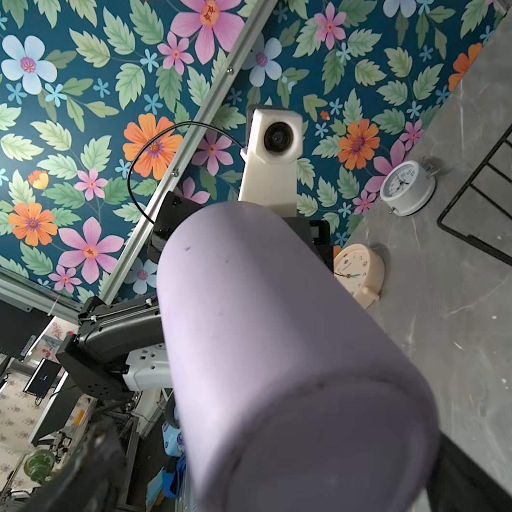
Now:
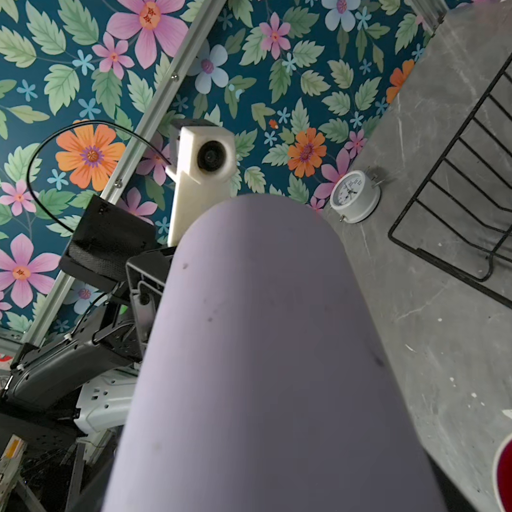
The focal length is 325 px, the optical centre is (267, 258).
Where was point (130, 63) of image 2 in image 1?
[190, 60]
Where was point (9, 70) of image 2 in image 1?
[88, 69]
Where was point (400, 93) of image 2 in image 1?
[464, 79]
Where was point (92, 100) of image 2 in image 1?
[156, 95]
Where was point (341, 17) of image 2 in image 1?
[401, 2]
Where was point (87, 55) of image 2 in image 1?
[153, 53]
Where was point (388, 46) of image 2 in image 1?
[452, 30]
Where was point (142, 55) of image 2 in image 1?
[201, 51]
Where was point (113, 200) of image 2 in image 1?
[170, 189]
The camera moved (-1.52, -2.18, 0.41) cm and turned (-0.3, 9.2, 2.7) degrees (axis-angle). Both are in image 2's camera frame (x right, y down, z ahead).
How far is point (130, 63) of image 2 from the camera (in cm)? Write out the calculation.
In image 1: (190, 60)
Lens distortion: small, but non-square pixels can throw off triangulation
Depth ≈ 58.0 cm
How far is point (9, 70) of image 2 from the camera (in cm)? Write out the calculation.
In image 1: (88, 69)
Lens distortion: small, but non-square pixels can throw off triangulation
Depth ≈ 53.1 cm
